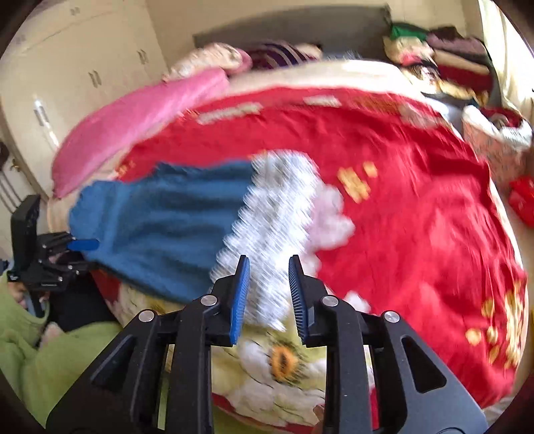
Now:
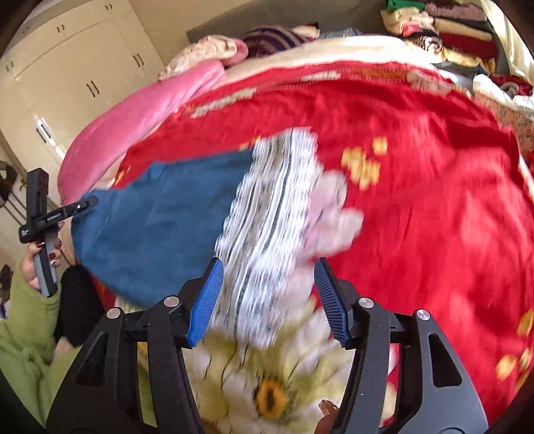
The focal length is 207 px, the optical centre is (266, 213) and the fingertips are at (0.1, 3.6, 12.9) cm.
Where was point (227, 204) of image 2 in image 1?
[235, 209]
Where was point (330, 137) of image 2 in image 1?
[329, 157]
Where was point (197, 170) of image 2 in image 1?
[207, 174]
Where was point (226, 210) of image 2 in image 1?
[234, 214]
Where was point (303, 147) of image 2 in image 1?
[305, 170]
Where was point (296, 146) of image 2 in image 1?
[299, 168]
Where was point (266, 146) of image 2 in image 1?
[272, 163]
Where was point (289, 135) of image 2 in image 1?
[293, 158]
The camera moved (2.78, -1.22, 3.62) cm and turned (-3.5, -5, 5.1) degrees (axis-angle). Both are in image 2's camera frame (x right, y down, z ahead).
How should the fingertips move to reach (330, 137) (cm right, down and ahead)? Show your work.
Same point in image 1: (329, 157)
Lens distortion: too large to triangulate
Depth by eye ≈ 22.5 cm
Right of the camera ≈ 7.6 cm
Down from the camera ≈ -9.1 cm
From the fingertips = (right, down, depth) - fingertips = (7.6, -9.1, 22.5) - (0.1, 3.6, 12.9) = (7.5, -12.7, 9.6) cm
If I closed now, would that point be between the fingertips? no
